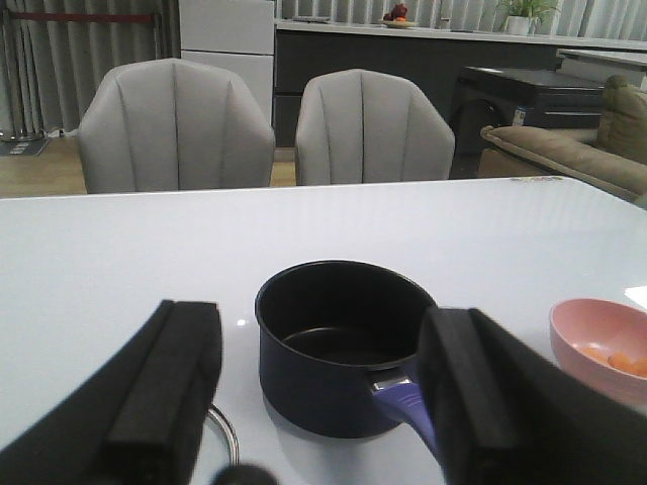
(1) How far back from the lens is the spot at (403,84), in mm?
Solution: Approximately 1461 mm.
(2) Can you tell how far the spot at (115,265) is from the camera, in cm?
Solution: Approximately 65.3 cm.
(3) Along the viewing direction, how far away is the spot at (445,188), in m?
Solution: Approximately 1.025 m.
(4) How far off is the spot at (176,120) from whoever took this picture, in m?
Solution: Approximately 1.317 m.
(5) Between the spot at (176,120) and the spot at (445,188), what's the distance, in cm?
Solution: Approximately 73.2 cm.
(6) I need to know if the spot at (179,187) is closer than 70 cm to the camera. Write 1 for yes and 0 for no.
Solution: 0
